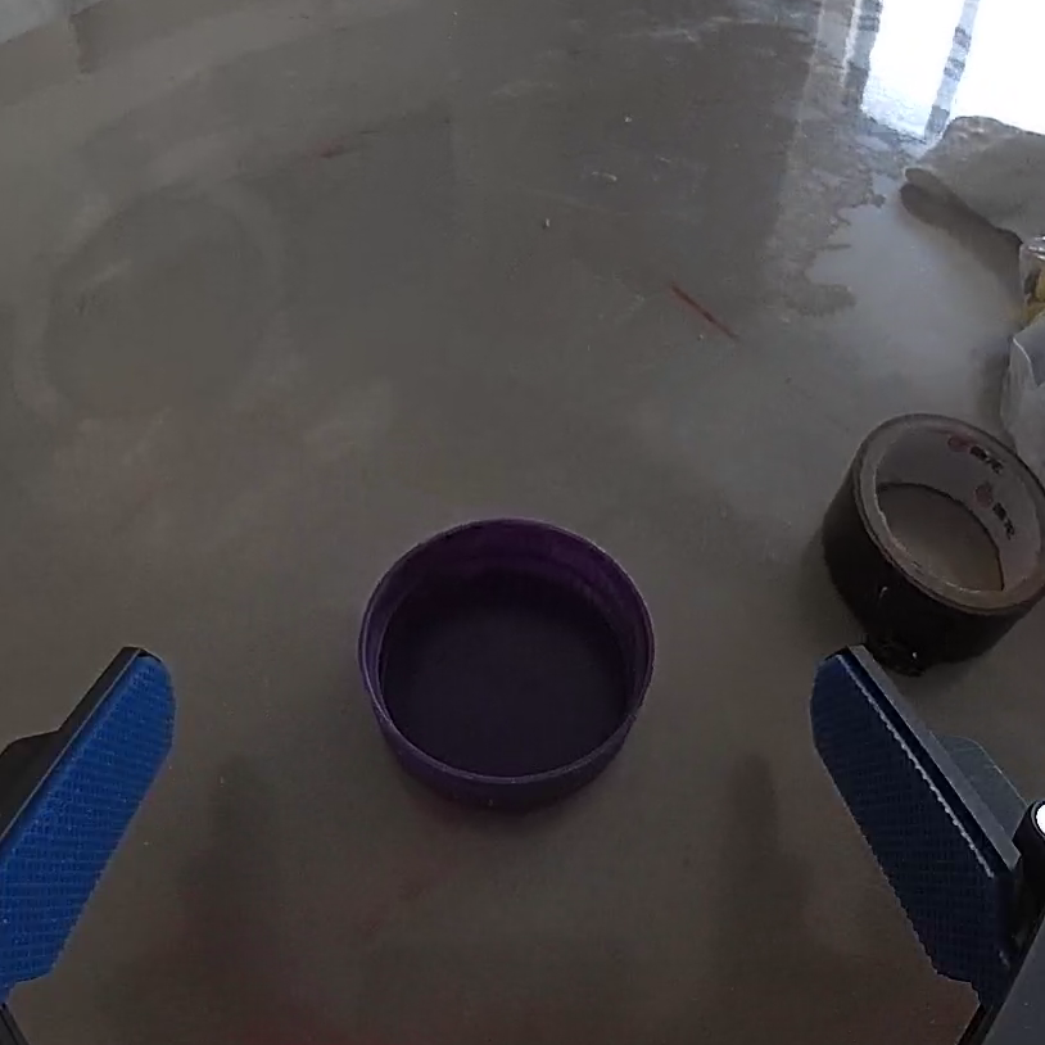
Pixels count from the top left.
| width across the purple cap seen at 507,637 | 2 inches |
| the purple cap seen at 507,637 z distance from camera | 5 inches |
